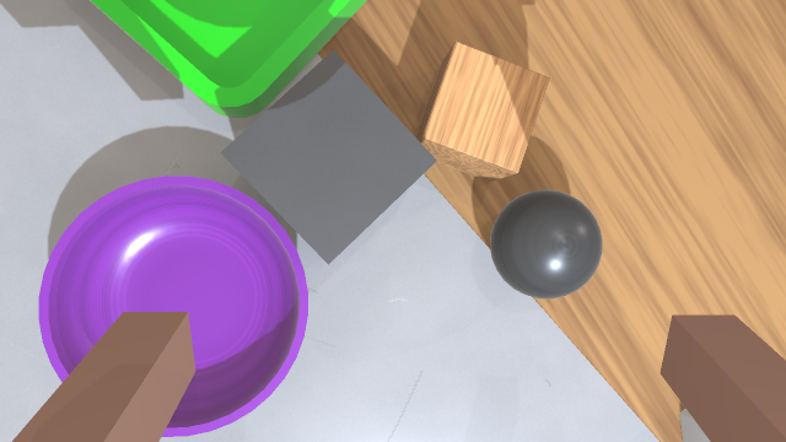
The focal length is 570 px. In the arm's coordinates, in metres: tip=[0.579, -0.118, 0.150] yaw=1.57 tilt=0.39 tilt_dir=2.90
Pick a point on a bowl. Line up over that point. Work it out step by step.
Bowl: at (182, 269)
Spot straight below the gripper: (385, 294)
Gap right in the image: about -0.076 m
Gap up in the image: about 0.010 m
Image right, in the arm's axes = (cos(yaw), sin(yaw)) = (cos(1.57), sin(1.57)) = (0.001, 1.000)
Image up, in the arm's axes = (-sin(yaw), cos(yaw)) = (-1.000, 0.001)
Move = gap right * image right + gap up * image up = -0.076 * (0.001, 1.000) + 0.010 * (-1.000, 0.001) = (-0.010, -0.076) m
Goal = tip + move = (0.579, -0.118) + (-0.010, -0.076) = (0.569, -0.194) m
Length of the move = sqrt((-0.010)^2 + (-0.076)^2) = 0.077 m
Lined up already (within 0.02 m)? 0.077 >= 0.02, so no
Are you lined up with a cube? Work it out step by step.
Cube: at (480, 113)
Spot straight below the gripper: (385, 294)
Gap right in the image: about 0.028 m
Gap up in the image: about 0.065 m
Image right, in the arm's axes = (cos(yaw), sin(yaw)) = (cos(1.57), sin(1.57)) = (0.001, 1.000)
Image up, in the arm's axes = (-sin(yaw), cos(yaw)) = (-1.000, 0.001)
Move = gap right * image right + gap up * image up = 0.028 * (0.001, 1.000) + 0.065 * (-1.000, 0.001) = (-0.065, 0.028) m
Goal = tip + move = (0.579, -0.118) + (-0.065, 0.028) = (0.514, -0.090) m
Length of the move = sqrt((-0.065)^2 + 0.028^2) = 0.071 m
Lined up (within 0.02 m)? 0.071 >= 0.02, so no
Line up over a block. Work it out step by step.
Block: at (329, 156)
Spot straight below the gripper: (385, 294)
Gap right in the image: about -0.022 m
Gap up in the image: about 0.047 m
Image right, in the arm's axes = (cos(yaw), sin(yaw)) = (cos(1.57), sin(1.57)) = (0.001, 1.000)
Image up, in the arm's axes = (-sin(yaw), cos(yaw)) = (-1.000, 0.001)
Move = gap right * image right + gap up * image up = -0.022 * (0.001, 1.000) + 0.047 * (-1.000, 0.001) = (-0.047, -0.022) m
Goal = tip + move = (0.579, -0.118) + (-0.047, -0.022) = (0.532, -0.140) m
Length of the move = sqrt((-0.047)^2 + (-0.022)^2) = 0.052 m
Lined up already (within 0.02 m)? 0.052 >= 0.02, so no
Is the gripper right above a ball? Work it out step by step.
Ball: at (545, 244)
Spot straight below the gripper: (385, 294)
Gap right in the image: about 0.050 m
Gap up in the image: about 0.020 m
Image right, in the arm's axes = (cos(yaw), sin(yaw)) = (cos(1.57), sin(1.57)) = (0.001, 1.000)
Image up, in the arm's axes = (-sin(yaw), cos(yaw)) = (-1.000, 0.001)
Move = gap right * image right + gap up * image up = 0.050 * (0.001, 1.000) + 0.020 * (-1.000, 0.001) = (-0.020, 0.050) m
Goal = tip + move = (0.579, -0.118) + (-0.020, 0.050) = (0.559, -0.068) m
Length of the move = sqrt((-0.020)^2 + 0.050^2) = 0.054 m
Lined up (within 0.02 m)? 0.054 >= 0.02, so no
